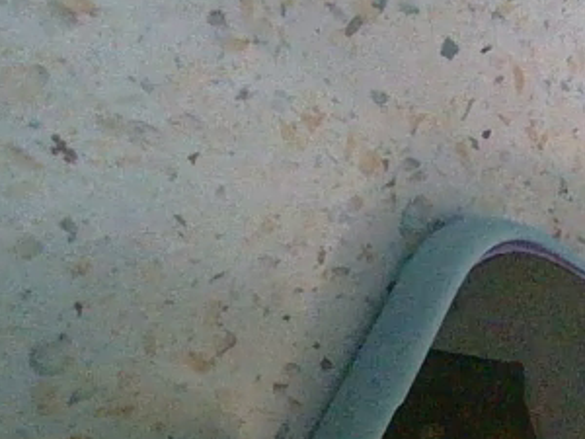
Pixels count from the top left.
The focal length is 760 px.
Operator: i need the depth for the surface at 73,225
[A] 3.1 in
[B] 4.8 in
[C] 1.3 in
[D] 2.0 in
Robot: [A] 3.1 in
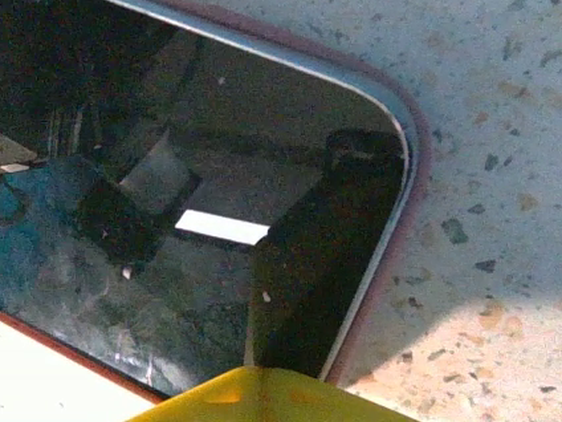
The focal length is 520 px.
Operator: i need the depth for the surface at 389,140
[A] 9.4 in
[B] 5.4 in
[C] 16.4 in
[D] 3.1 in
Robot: [D] 3.1 in
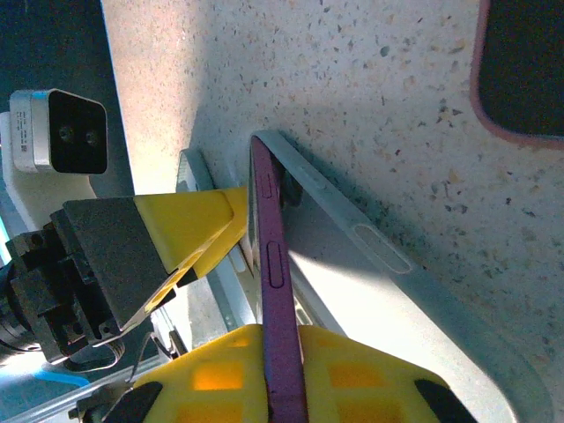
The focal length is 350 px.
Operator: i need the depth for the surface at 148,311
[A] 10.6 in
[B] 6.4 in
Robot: [B] 6.4 in
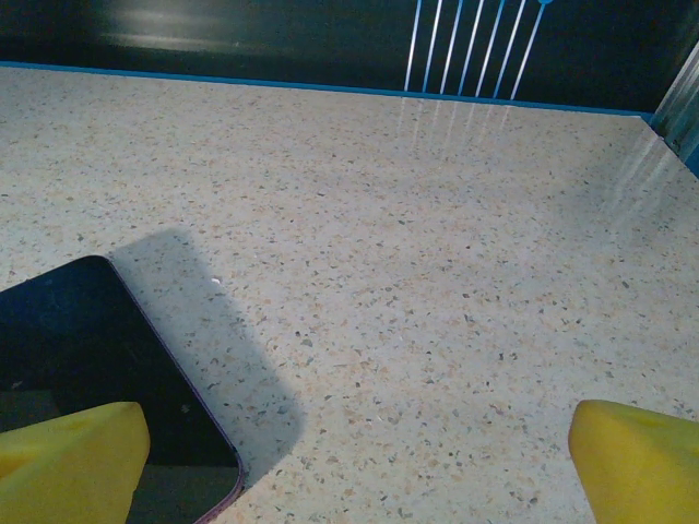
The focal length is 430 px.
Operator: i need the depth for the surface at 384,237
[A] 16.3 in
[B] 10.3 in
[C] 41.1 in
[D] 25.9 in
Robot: [B] 10.3 in
